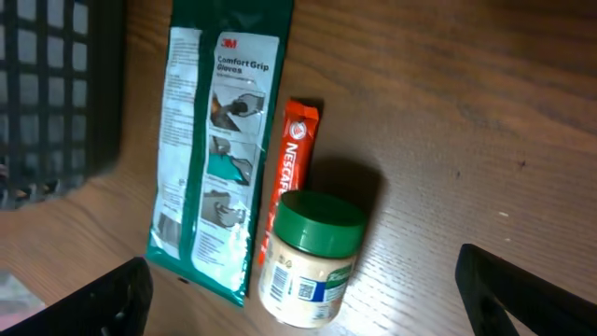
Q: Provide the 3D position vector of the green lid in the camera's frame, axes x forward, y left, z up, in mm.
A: 195, -16, -37
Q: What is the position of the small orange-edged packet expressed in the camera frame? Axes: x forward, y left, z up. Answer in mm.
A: 251, -5, 42
